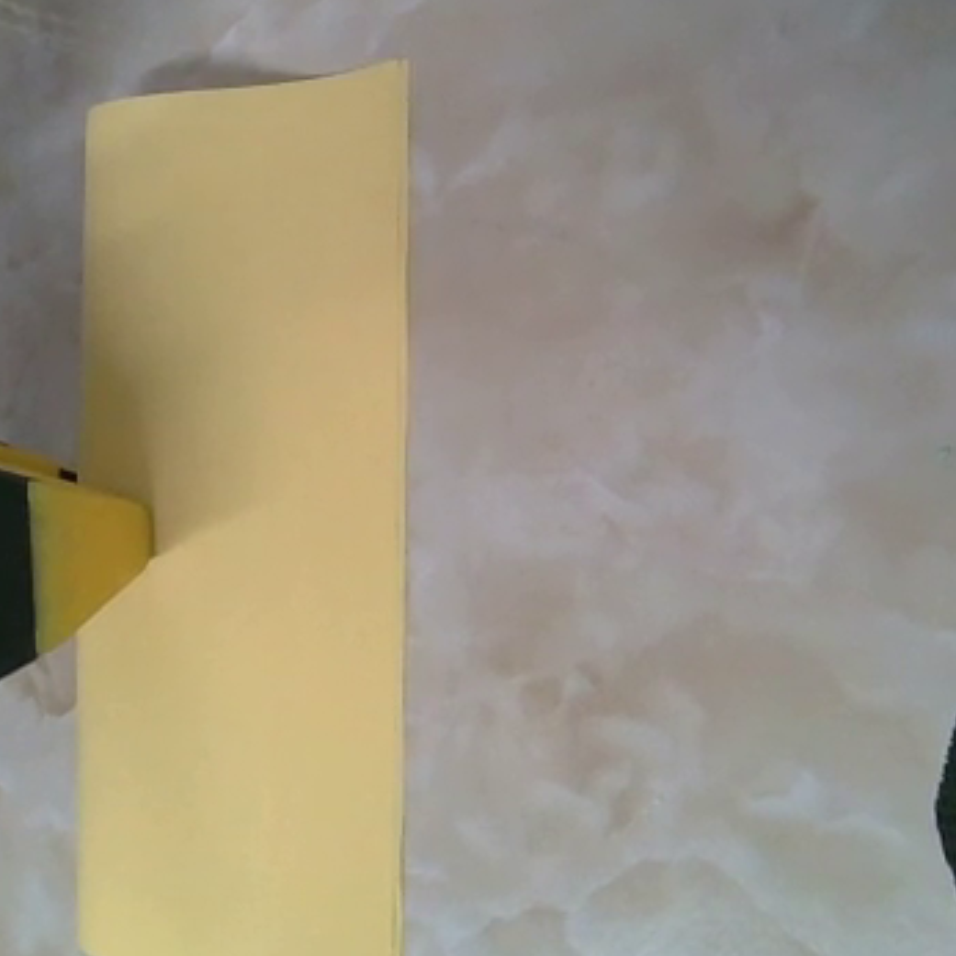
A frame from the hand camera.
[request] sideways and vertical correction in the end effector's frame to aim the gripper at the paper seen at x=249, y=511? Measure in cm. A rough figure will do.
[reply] 4 centimeters to the left, then 7 centimeters down
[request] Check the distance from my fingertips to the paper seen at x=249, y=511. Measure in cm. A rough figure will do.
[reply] 16 centimeters
